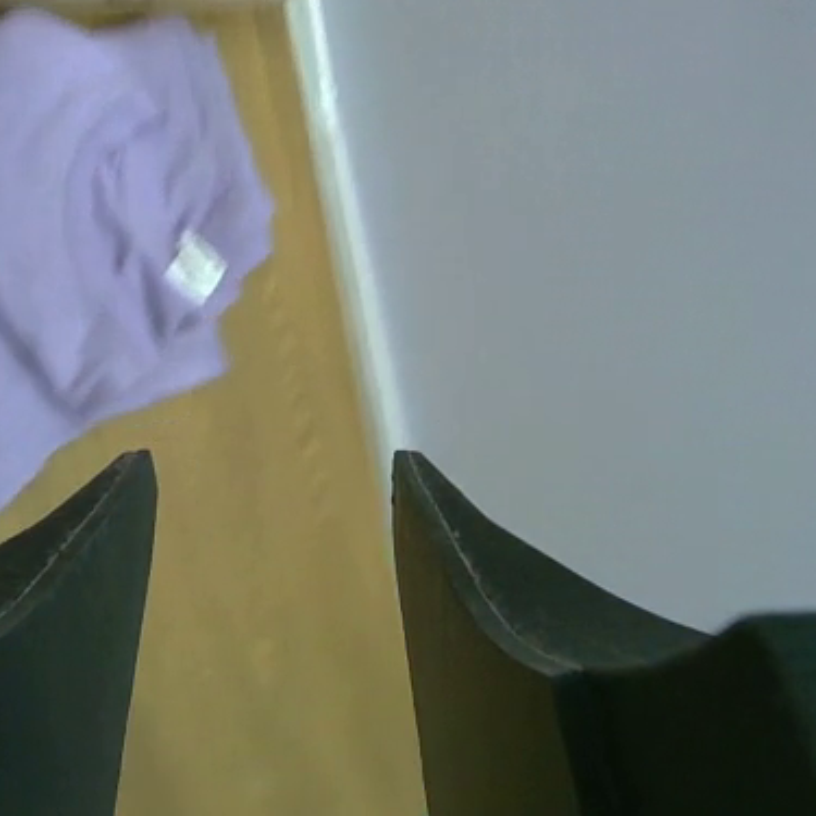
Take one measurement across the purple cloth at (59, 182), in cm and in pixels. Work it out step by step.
True size: about 19.0 cm
Endpoints: (34, 11), (96, 422)
Apparent size = sqrt((96 - 34)^2 + (422 - 11)^2) = 416 px
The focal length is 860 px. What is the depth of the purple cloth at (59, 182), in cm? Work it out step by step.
Depth = focal length * true size / apparent size = 860 * 19.0 / 416 = 39.3 cm
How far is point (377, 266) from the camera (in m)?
0.594
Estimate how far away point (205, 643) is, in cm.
48.9
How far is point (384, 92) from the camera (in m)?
0.552
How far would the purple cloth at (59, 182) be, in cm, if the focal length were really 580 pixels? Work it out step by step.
Depth = focal length * true size / apparent size = 580 * 19.0 / 416 = 26.5 cm
